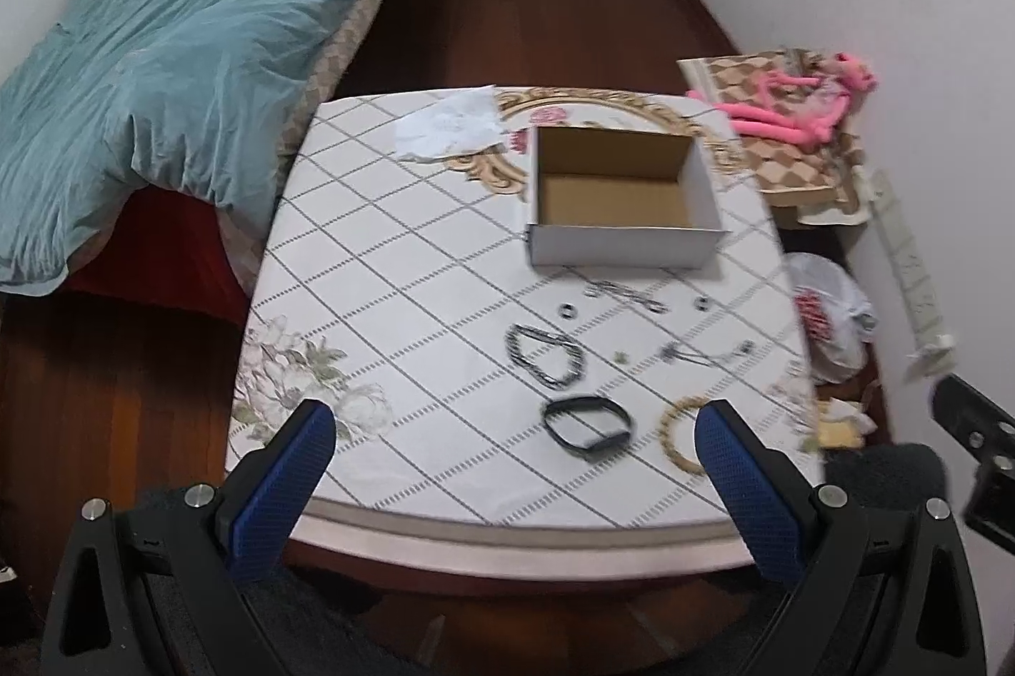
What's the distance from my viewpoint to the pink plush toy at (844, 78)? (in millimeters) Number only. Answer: 672
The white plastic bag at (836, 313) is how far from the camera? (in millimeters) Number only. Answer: 662
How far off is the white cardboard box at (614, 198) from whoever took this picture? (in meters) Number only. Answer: 0.450
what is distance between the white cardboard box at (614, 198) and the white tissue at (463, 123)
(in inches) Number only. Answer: 7.7
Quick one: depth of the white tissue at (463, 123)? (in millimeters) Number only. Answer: 491
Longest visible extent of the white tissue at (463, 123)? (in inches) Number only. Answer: 5.0
